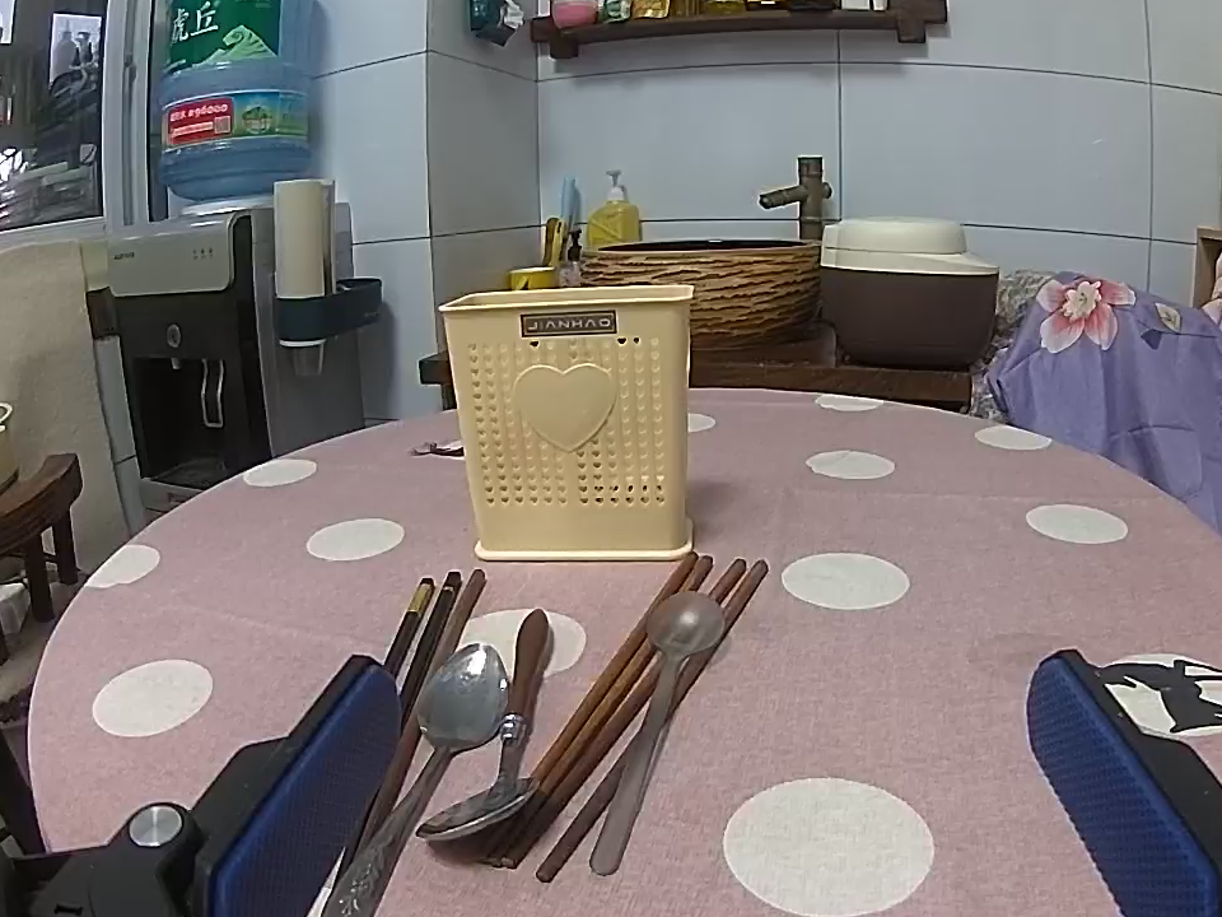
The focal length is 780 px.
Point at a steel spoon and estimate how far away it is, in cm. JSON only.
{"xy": [466, 697], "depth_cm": 29.9}
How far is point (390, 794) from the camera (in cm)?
25.6
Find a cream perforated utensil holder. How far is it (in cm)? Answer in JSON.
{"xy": [572, 381], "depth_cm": 42.6}
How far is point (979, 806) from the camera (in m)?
0.249
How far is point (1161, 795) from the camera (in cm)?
7.1
